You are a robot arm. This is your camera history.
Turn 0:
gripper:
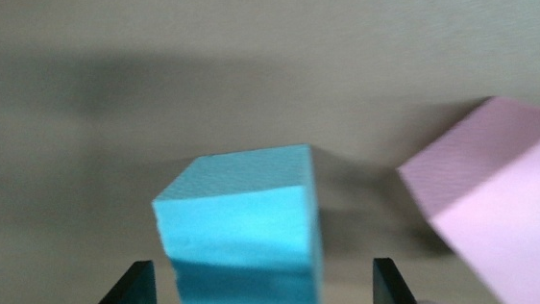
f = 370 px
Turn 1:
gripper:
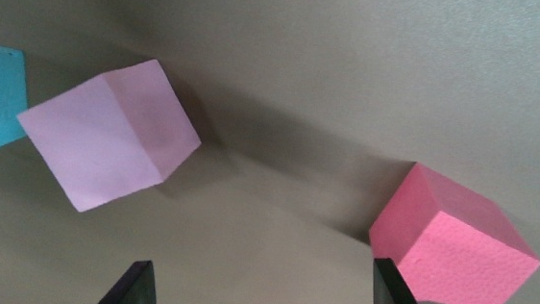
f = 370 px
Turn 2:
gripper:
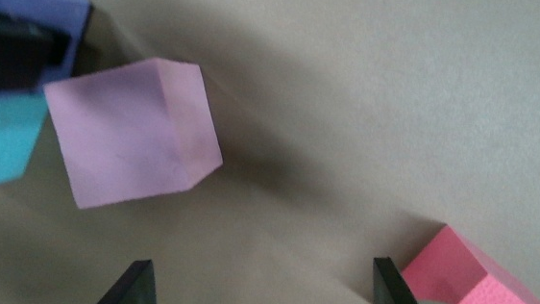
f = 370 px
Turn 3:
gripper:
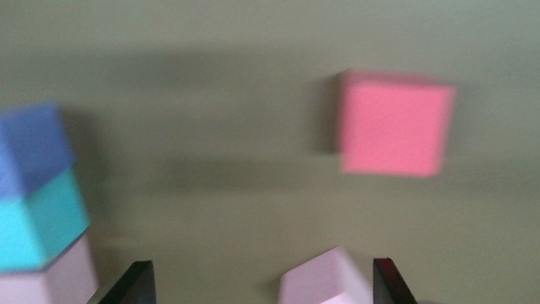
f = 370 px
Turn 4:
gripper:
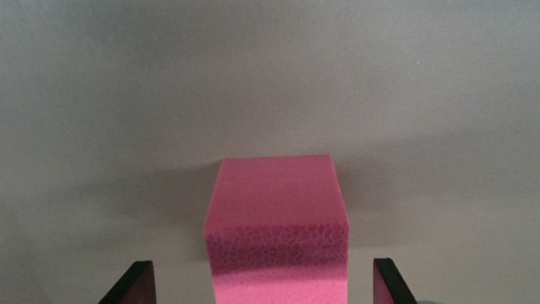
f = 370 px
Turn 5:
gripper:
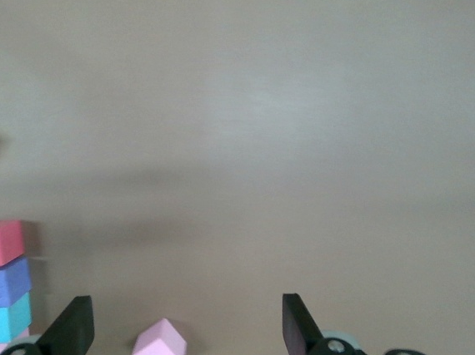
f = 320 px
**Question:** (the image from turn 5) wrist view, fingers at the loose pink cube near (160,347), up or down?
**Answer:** Down.

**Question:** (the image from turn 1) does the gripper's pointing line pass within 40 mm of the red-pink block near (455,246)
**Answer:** No.

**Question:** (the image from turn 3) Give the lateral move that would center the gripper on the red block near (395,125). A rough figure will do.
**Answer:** 78 mm right.

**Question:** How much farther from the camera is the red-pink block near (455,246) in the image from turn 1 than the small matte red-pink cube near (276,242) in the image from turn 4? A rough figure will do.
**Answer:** 34 mm.

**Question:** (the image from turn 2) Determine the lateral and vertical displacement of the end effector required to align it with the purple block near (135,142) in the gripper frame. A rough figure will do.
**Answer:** 58 mm left, 53 mm up.

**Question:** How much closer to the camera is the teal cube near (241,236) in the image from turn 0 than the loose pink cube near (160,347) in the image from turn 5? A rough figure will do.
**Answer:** 378 mm.

